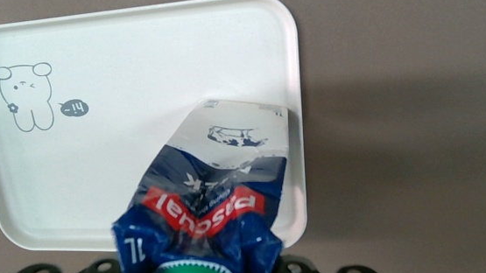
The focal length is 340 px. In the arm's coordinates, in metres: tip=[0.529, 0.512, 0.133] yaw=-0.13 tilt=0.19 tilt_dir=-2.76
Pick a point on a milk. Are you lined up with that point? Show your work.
Milk: pixel (203, 199)
Spot straight below the gripper: (243, 152)
Error right in the image ≈ 0.004 m
Error up in the image ≈ 0.034 m (measured parallel to the ground, though from here the point appears below the landing spot)
Image right, in the arm's axes = (cos(yaw), sin(yaw)) = (cos(-0.13), sin(-0.13)) = (0.992, -0.130)
Image up, in the arm's axes = (-sin(yaw), cos(yaw)) = (0.130, 0.992)
Move = error right × image right + error up × image up = 0.004 × (0.992, -0.130) + 0.034 × (0.130, 0.992) = (0.008, 0.033) m
Target = tip + move = (0.529, 0.512) + (0.008, 0.033) = (0.537, 0.545) m
Distance to move = √(0.008² + 0.033²) = 0.034 m
Lined up (within 0.02 m)? 0.034 ≥ 0.02, so no
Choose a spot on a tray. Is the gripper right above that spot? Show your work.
Tray: pixel (107, 168)
Spot straight below the gripper: (243, 152)
Error right in the image ≈ -0.130 m
Error up in the image ≈ -0.020 m
Image right, in the arm's axes = (cos(yaw), sin(yaw)) = (cos(-0.13), sin(-0.13)) = (0.992, -0.130)
Image up, in the arm's axes = (-sin(yaw), cos(yaw)) = (0.130, 0.992)
Move = error right × image right + error up × image up = -0.130 × (0.992, -0.130) + (-0.020) × (0.130, 0.992) = (-0.132, -0.003) m
Target = tip + move = (0.529, 0.512) + (-0.132, -0.003) = (0.397, 0.509) m
Distance to move = √((-0.132)² + (-0.003)²) = 0.132 m
Lined up (within 0.02 m)? 0.132 ≥ 0.02, so no
